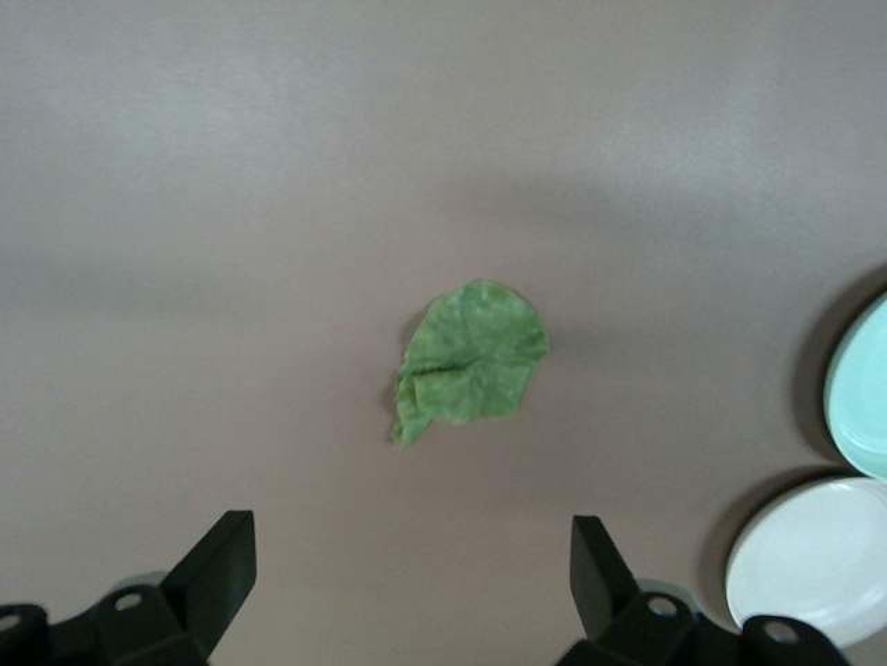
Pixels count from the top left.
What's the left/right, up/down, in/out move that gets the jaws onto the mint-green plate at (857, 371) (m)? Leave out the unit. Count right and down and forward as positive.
[0.346, -0.012, 0.275]

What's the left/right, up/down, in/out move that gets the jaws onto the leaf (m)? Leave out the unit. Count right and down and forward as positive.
[0.031, -0.031, 0.254]

